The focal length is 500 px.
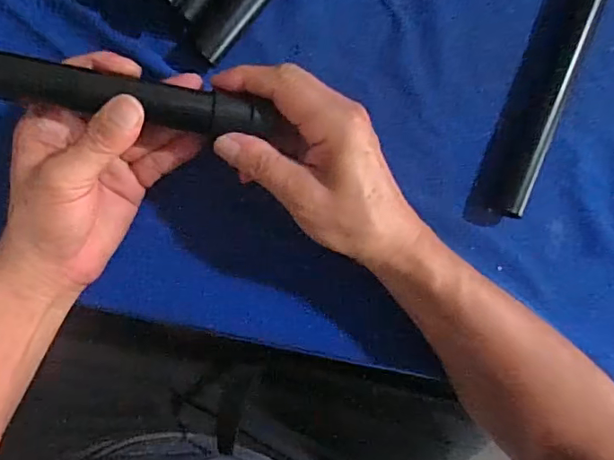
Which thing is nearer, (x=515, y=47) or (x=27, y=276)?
(x=27, y=276)

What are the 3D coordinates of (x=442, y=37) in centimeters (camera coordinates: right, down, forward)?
(9.5, -13.7, 37.2)

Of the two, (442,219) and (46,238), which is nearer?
(46,238)

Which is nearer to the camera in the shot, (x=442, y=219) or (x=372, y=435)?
(x=442, y=219)

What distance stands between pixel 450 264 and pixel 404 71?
15.0cm

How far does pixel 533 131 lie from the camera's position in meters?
0.364

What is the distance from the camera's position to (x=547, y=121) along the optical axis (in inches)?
14.25

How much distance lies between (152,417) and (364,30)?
0.364m

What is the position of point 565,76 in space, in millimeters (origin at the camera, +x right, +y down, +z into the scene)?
(176, -104, 363)

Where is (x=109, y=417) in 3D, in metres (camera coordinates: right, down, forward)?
(-0.177, 0.168, 0.426)

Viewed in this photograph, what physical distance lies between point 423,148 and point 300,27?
124mm

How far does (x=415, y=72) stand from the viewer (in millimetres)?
374

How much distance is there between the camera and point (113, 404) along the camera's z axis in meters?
0.430

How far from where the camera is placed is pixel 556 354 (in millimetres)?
323

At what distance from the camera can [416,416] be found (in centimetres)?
48.2

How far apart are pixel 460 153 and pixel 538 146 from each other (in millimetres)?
50

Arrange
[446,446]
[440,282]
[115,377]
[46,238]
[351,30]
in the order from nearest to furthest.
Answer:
[46,238], [440,282], [351,30], [115,377], [446,446]

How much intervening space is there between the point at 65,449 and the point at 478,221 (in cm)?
38.9

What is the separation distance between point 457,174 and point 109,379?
344 mm

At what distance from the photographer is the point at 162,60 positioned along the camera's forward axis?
0.343 m

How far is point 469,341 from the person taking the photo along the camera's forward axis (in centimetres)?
32.5

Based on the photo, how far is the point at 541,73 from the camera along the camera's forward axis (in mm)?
370

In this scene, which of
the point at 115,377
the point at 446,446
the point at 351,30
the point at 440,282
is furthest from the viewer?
the point at 446,446
